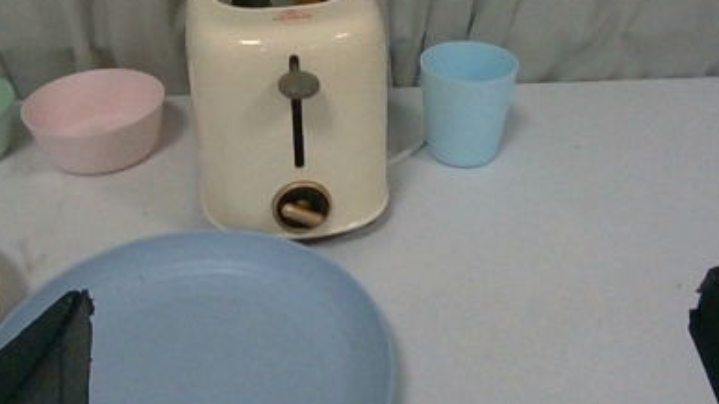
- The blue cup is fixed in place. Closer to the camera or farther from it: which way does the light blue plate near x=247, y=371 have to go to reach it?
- farther
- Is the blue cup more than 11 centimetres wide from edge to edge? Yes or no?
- no
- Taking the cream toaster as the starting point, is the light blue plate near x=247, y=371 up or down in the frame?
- down
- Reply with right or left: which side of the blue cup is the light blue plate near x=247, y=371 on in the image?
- left
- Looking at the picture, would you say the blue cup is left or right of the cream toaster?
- right
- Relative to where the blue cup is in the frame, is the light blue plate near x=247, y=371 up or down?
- down
